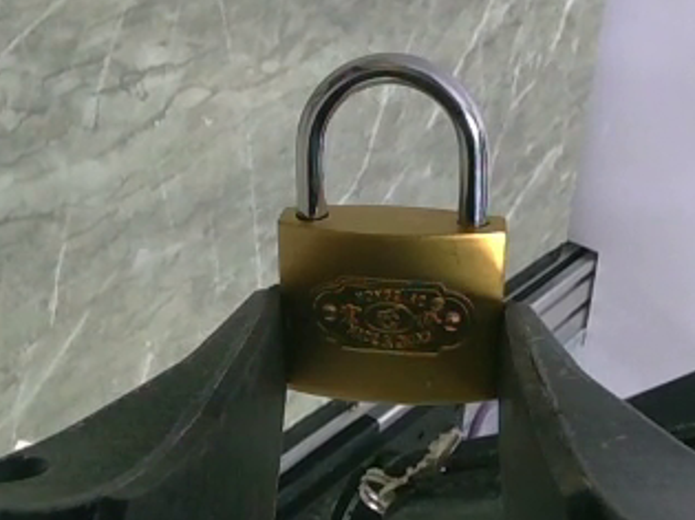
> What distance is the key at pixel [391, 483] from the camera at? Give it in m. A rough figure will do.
Its depth is about 0.18 m.
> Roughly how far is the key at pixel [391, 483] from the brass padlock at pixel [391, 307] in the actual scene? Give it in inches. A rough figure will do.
Approximately 2 in.
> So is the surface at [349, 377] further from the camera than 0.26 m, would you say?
No.
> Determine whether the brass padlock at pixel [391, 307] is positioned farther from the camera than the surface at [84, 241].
No.
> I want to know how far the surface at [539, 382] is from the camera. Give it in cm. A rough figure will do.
I'd estimate 10 cm.
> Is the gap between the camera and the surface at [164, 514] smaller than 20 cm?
Yes.
